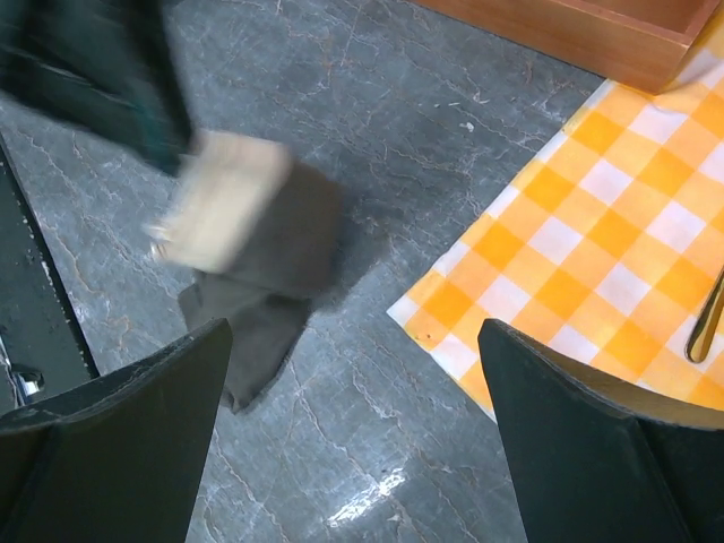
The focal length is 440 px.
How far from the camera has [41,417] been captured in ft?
0.243

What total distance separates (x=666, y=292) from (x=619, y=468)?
0.250 metres

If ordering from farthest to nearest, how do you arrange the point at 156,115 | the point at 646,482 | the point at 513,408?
the point at 156,115 → the point at 513,408 → the point at 646,482

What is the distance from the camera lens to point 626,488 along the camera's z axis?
0.070 m

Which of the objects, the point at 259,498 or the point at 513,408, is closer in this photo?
the point at 513,408

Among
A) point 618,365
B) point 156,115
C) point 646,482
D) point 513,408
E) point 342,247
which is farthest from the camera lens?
point 342,247

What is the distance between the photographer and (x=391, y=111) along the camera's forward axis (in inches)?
13.69

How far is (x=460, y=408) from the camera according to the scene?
0.288m

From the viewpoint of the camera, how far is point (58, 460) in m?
0.065

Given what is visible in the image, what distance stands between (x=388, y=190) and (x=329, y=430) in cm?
17.8

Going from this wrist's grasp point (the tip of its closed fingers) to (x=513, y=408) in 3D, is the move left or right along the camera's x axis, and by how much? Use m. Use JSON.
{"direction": "right", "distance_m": 0.044}

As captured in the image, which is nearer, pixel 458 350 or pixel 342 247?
pixel 458 350

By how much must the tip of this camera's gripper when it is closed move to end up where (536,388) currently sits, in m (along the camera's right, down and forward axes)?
(0.044, 0.007, -0.045)

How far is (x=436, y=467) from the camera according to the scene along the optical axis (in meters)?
0.284

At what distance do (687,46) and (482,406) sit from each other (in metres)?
0.248

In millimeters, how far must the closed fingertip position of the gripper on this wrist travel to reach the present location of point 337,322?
172

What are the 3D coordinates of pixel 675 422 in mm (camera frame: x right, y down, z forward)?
(48, 23, 67)

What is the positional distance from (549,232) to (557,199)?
24 mm

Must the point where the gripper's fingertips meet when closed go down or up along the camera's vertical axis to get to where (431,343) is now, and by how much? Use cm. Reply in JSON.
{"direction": "down", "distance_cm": 2.7}

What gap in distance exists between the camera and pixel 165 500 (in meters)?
0.101

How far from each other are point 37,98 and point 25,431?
0.188 metres

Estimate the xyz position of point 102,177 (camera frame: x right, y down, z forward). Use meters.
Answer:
(-0.235, -0.087, 0.400)

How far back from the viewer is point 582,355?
0.900 ft

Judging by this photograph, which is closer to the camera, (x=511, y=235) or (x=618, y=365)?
(x=618, y=365)

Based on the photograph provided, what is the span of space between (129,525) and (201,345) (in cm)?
4.9

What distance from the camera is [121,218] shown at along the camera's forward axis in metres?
0.384

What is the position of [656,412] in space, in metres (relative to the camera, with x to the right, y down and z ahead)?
(0.051, 0.024, 0.075)
